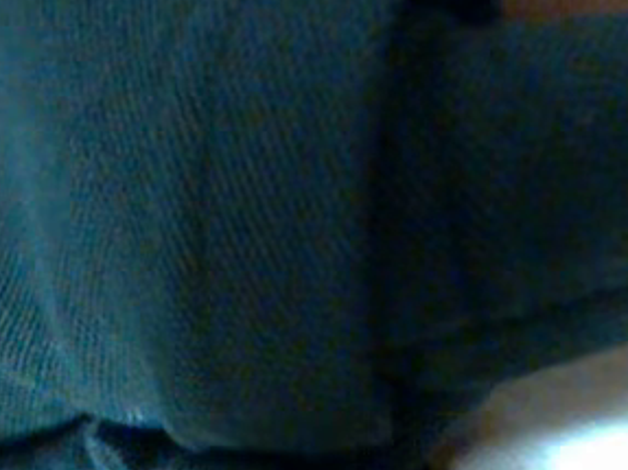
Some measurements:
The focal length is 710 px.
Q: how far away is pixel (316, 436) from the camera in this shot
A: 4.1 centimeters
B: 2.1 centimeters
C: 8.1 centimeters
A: C
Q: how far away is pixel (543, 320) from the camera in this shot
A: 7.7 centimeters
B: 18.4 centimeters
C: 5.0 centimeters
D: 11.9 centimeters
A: A
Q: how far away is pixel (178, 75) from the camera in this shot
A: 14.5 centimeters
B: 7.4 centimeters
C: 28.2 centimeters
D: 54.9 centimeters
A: B
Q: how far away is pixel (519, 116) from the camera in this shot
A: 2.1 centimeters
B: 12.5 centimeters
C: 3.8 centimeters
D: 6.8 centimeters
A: D
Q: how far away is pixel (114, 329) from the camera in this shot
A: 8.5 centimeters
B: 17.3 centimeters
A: A
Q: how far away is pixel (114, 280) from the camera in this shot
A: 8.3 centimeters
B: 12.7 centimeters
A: A
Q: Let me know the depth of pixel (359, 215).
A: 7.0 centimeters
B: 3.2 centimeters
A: A
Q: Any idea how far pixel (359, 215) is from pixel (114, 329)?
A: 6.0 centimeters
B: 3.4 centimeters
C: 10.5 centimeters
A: B
